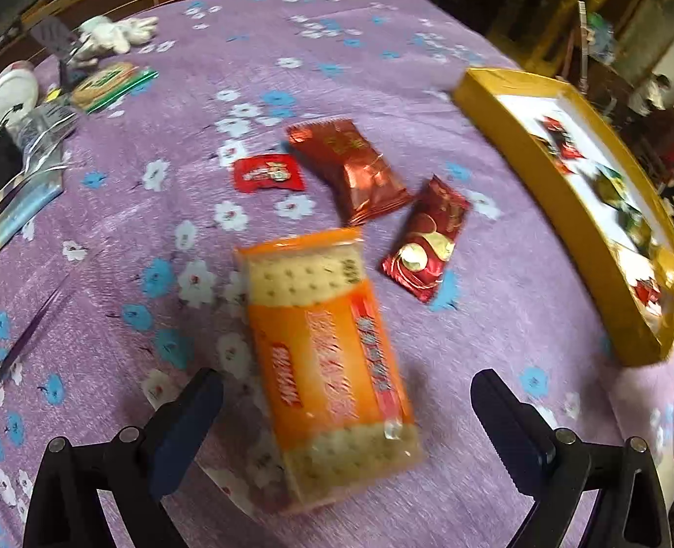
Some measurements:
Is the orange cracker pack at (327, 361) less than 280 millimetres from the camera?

Yes

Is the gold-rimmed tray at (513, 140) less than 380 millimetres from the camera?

Yes

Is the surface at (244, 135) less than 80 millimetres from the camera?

No

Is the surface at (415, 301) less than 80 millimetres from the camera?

No

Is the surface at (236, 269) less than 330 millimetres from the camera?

Yes

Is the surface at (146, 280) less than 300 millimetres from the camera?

Yes

